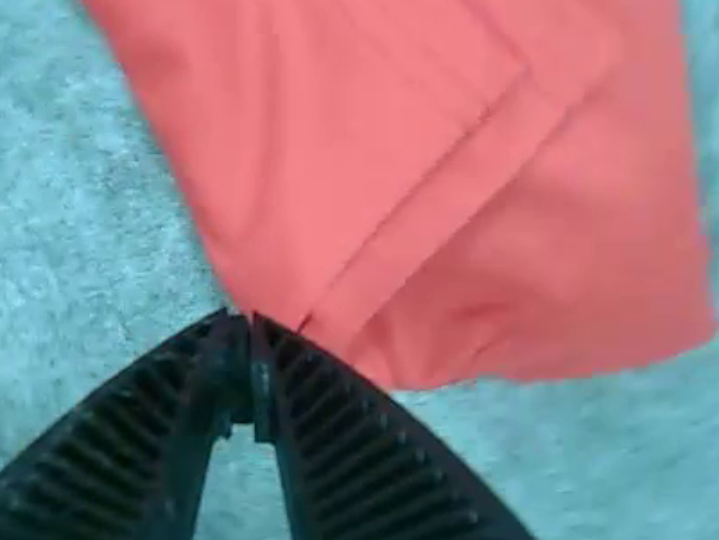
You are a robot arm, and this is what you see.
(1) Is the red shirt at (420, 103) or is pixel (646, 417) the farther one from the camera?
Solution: pixel (646, 417)
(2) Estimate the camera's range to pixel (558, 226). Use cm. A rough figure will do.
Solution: 21
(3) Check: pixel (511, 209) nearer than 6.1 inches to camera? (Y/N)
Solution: N
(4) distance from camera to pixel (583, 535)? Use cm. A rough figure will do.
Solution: 27
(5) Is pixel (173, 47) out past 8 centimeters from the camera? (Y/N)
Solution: Y
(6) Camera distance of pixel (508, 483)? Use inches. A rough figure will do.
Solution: 10
